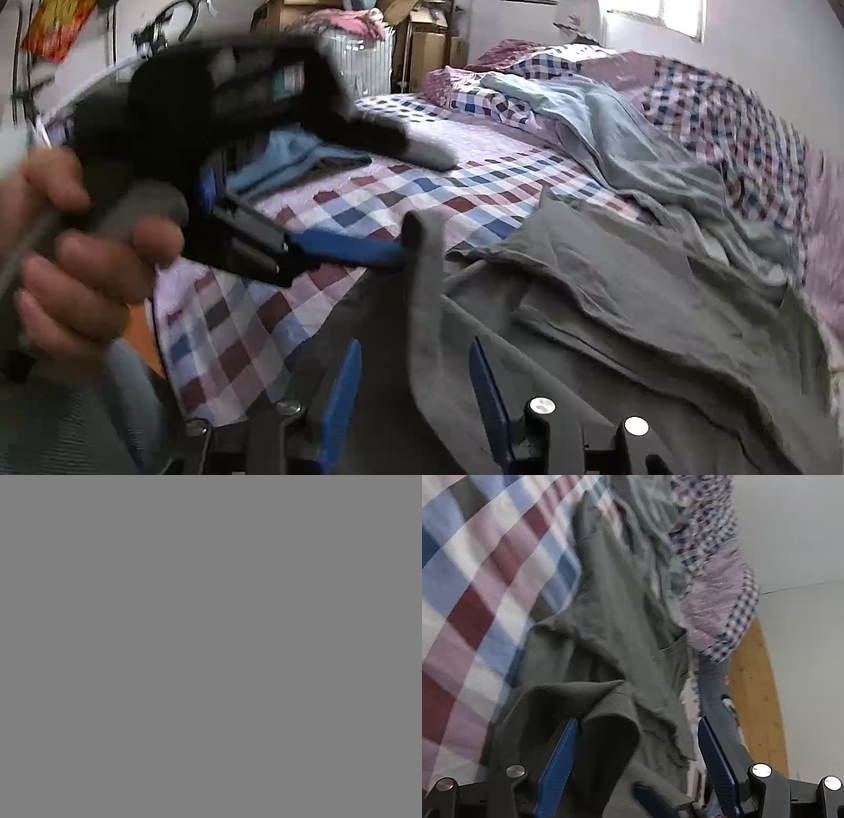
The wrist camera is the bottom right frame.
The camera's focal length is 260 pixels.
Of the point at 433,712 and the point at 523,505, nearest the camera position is the point at 433,712.
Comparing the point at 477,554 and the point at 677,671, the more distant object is the point at 677,671.
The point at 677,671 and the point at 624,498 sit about 37.8 cm from each other.
